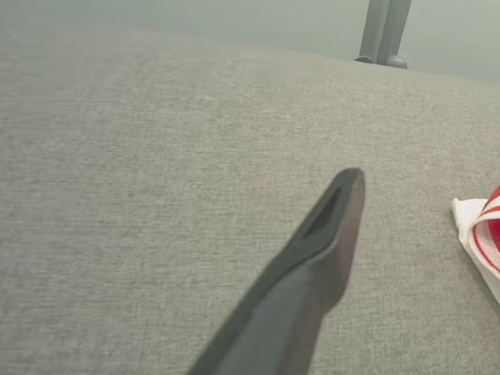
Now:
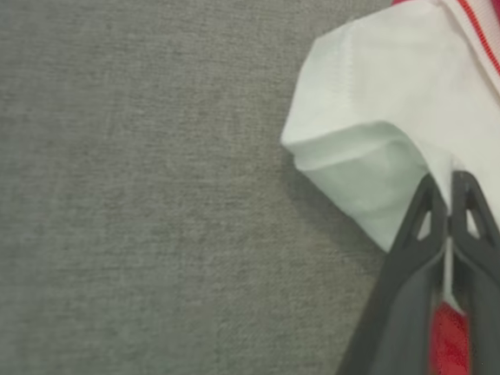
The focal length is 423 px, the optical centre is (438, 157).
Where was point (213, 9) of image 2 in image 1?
[223, 237]
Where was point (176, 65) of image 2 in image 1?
[193, 292]
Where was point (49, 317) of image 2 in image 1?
out of view
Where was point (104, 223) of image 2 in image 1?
out of view
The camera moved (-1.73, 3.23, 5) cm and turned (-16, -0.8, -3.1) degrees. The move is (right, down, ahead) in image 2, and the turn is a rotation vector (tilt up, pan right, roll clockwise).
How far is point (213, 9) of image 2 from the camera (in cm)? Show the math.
Match in image 1: (223, 237)
Lens distortion: small
Corrected for the turn = (223, 237) rotated by (16, 0.8, 3.1) degrees = (232, 106)
Shift in y = 106 − 9 = 97 px
Pixels from centre = 106 − 157 = -51 px
Depth = (focal length × move down − pixels from centre × move ahead) / shift = (423 × 3.23 − (-51) × 5) / 97 = (1366.29 − (-255)) / 97 = 1621.29 / 97 = 16.7 cm
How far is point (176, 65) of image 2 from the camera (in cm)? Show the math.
Match in image 1: (193, 292)
Lens distortion: small
Corrected for the turn = (193, 292) rotated by (16, 0.8, 3.1) degrees = (208, 157)
Shift in y = 157 − 65 = 92 px
Pixels from centre = 157 − 157 = 0 px
Depth = (focal length × move down − pixels from centre × move ahead) / shift = (423 × 3.23 − 0 × 5) / 92 = (1366.29 − 0) / 92 = 1366.29 / 92 = 14.9 cm
